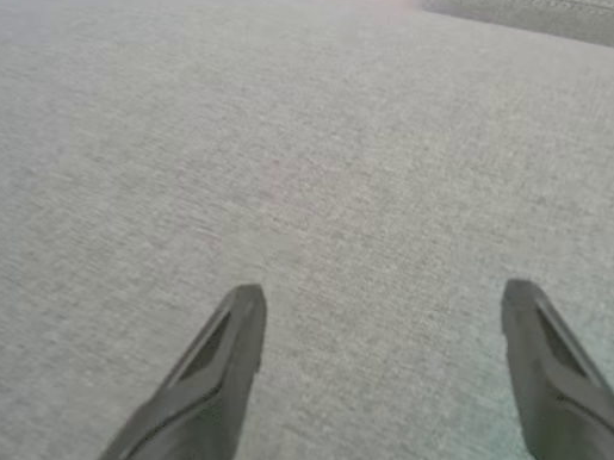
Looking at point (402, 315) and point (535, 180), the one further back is point (535, 180).
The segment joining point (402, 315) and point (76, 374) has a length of 7.1 centimetres.
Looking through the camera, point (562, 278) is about 13.8 centimetres away.
